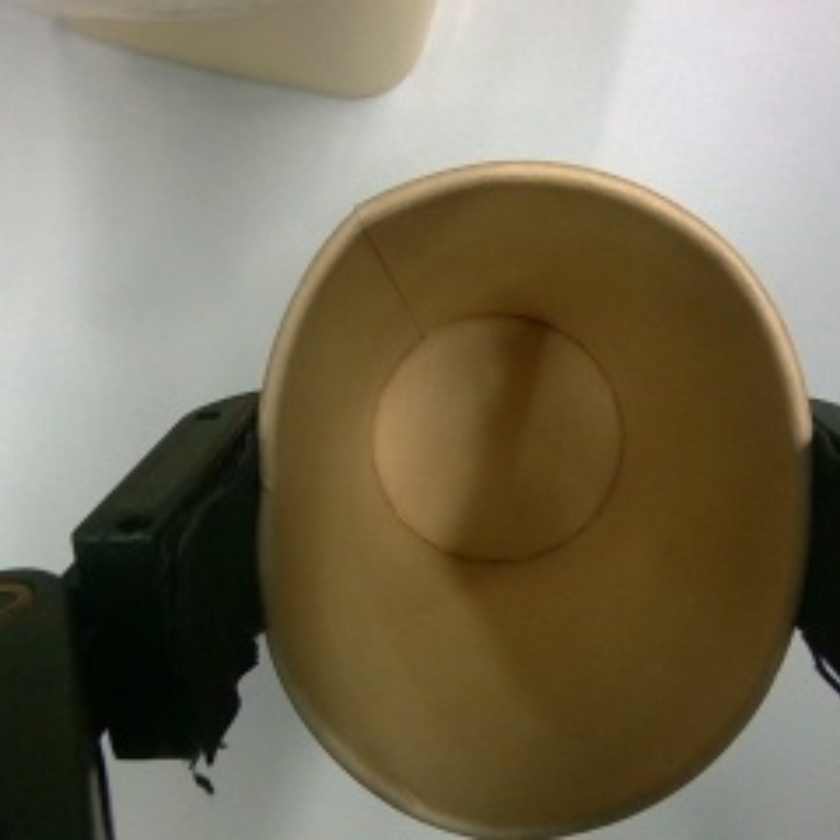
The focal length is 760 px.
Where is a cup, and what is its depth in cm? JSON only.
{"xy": [533, 488], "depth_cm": 16.2}
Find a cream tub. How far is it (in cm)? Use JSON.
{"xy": [271, 40], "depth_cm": 24.0}
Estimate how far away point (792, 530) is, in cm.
9.1
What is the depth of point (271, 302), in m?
0.273
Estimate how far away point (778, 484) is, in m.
0.093
